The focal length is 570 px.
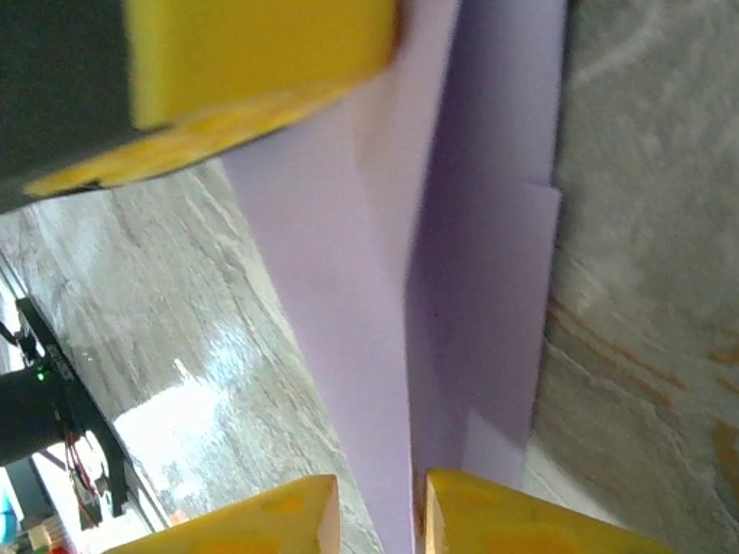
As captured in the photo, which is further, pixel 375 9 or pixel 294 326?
pixel 294 326

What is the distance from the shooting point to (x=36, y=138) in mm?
68

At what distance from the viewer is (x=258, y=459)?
0.634 feet

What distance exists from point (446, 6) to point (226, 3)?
0.04 m

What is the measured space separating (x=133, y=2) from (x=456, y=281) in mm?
65

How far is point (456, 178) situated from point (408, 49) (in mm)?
22

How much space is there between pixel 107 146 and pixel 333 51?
0.109 ft

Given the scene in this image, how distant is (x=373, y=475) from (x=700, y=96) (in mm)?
108

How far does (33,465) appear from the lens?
0.72 metres

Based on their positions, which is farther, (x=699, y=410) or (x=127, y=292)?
(x=127, y=292)

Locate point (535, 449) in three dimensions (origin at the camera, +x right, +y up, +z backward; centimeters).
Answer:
(3.0, -3.1, -9.9)

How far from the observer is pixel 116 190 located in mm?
231

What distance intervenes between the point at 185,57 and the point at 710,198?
65 millimetres

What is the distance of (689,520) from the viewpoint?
0.08 m

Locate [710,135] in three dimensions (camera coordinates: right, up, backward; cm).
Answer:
(4.1, 1.7, -6.7)

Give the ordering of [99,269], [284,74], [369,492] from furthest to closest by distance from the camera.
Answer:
[99,269] > [369,492] > [284,74]

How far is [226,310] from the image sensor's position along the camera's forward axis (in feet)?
0.60

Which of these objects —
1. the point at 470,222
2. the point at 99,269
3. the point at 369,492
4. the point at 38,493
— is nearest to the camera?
the point at 470,222

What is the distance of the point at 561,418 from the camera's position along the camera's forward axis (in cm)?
9.4

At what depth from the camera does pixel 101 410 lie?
36.2 centimetres

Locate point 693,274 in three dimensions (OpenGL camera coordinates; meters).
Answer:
(0.042, 0.000, -0.072)

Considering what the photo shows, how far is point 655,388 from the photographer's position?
8.0cm

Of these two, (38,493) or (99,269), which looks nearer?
(99,269)
